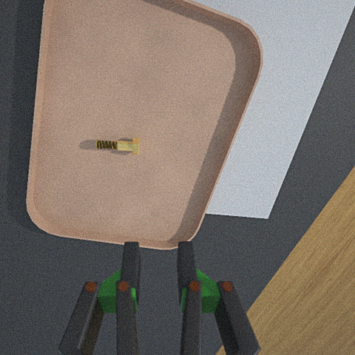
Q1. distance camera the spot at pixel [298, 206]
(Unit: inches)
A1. About 13.2 inches

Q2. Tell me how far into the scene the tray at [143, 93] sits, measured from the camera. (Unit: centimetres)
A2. About 23.1 centimetres

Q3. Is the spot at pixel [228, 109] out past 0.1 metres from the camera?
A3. Yes

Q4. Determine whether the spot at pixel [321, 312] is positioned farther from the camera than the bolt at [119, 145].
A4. Yes

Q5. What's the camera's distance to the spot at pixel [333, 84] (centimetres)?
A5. About 27.6 centimetres

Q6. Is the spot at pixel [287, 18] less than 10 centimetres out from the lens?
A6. No

